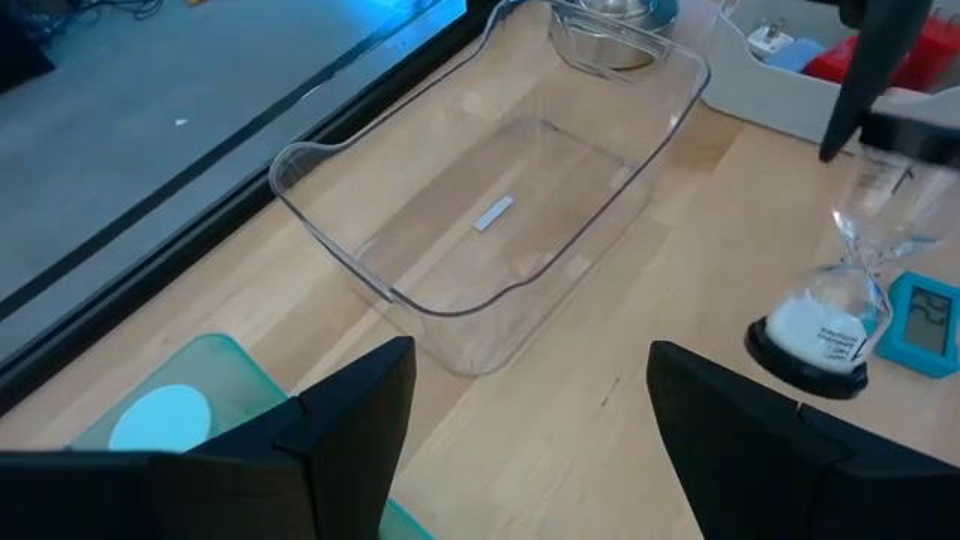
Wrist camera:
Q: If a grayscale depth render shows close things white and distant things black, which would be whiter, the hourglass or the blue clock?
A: the hourglass
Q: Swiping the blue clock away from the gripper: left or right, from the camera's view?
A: right
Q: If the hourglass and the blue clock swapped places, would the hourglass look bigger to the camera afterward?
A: no
